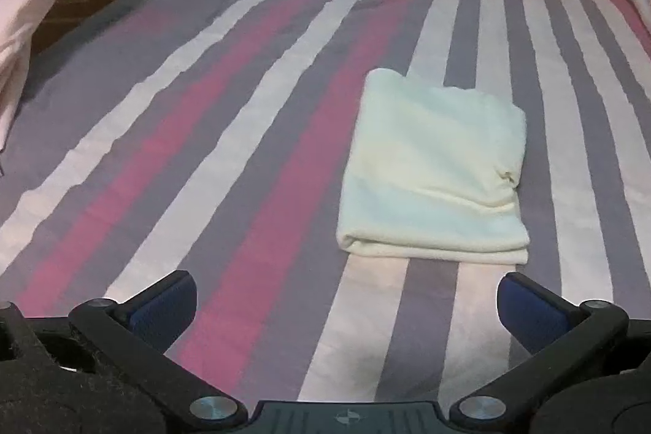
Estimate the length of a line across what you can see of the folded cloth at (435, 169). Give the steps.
Physical size ≈ 18.5 cm
Edges: (348, 159), (519, 179)
Size in pixels = sqrt((519 - 348)^2 + (179 - 159)^2) = 172 px
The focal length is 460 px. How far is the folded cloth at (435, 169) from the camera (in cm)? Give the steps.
Depth = focal length * physical size / size in pixels = 460 * 18.5 / 172 = 49.5 cm
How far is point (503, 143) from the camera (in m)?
0.498
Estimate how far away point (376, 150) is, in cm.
49.2
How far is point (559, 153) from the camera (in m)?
0.531
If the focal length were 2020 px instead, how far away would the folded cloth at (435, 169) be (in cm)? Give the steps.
Depth = focal length * physical size / size in pixels = 2020 * 18.5 / 172 = 217.3 cm
